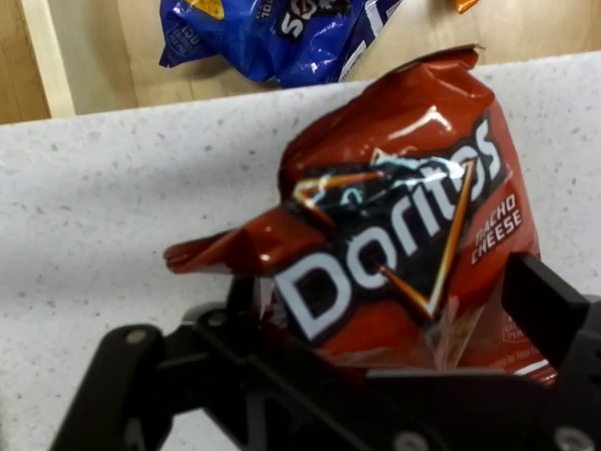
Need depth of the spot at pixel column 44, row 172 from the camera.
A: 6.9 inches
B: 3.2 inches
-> A
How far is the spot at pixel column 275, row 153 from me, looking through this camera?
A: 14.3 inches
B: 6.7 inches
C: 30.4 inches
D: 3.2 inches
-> B
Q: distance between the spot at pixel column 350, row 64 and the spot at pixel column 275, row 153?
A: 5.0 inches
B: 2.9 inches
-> A
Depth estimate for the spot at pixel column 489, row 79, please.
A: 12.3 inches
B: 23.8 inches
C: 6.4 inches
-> C
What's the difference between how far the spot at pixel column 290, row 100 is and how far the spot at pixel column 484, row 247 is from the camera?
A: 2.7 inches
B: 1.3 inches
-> B
